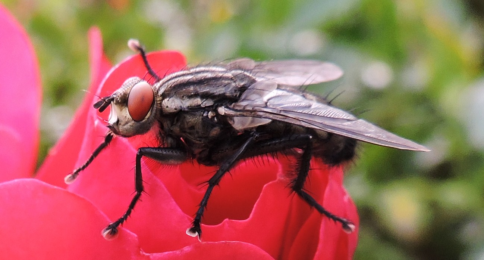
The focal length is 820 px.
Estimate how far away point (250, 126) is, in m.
0.035
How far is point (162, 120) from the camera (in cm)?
3.4
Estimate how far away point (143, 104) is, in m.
0.031
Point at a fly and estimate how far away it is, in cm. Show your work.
Position in the image: (236, 121)
Endpoints: (94, 107), (428, 150)
Size in the image = √((428 - 94)² + (150 - 107)²) = 337 px
Physical size ≈ 1.4 cm
Distance from the camera = focal length × physical size / size in the image = 820 × 1.4 / 337 = 3.4 cm
